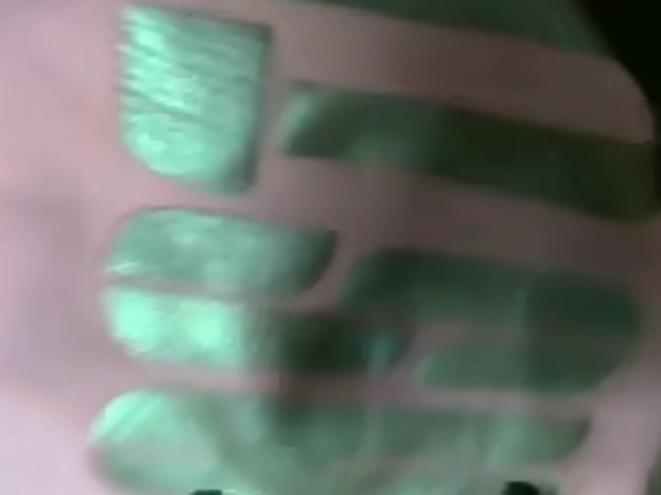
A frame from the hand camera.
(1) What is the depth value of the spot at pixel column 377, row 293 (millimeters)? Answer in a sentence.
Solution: The range from the camera to the spot at pixel column 377, row 293 is 136 millimeters.
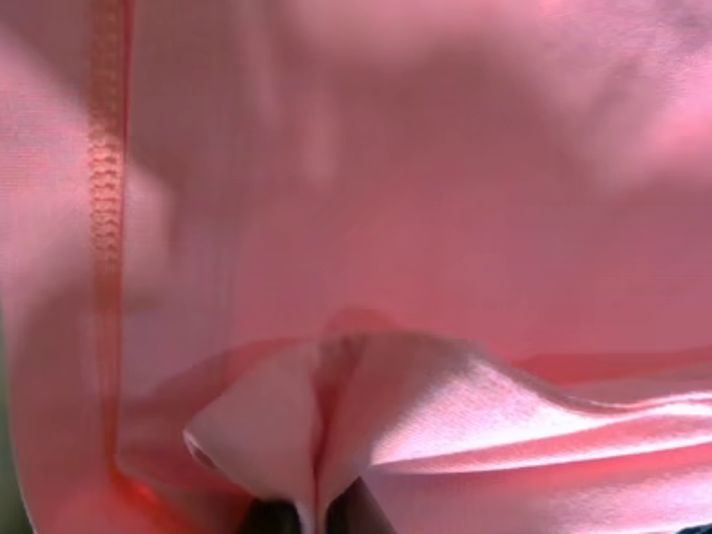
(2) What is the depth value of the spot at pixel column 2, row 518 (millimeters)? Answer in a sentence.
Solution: The range from the camera to the spot at pixel column 2, row 518 is 218 millimeters.
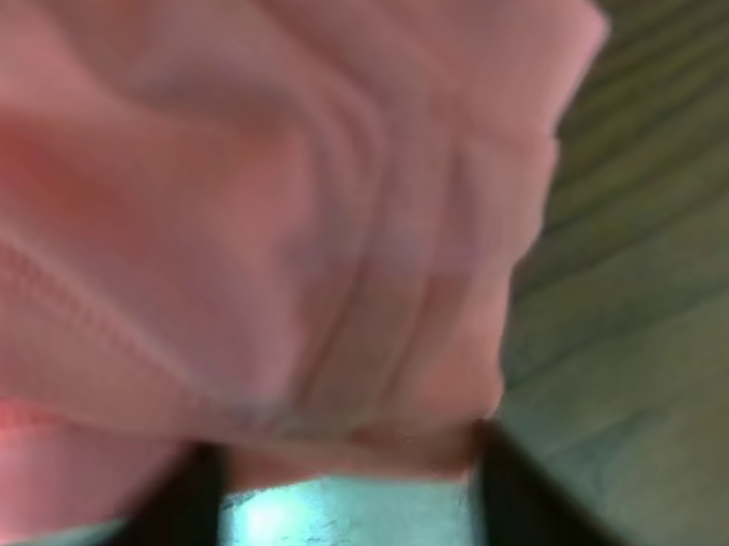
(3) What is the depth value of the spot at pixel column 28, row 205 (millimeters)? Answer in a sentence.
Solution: The range from the camera to the spot at pixel column 28, row 205 is 89 millimeters.
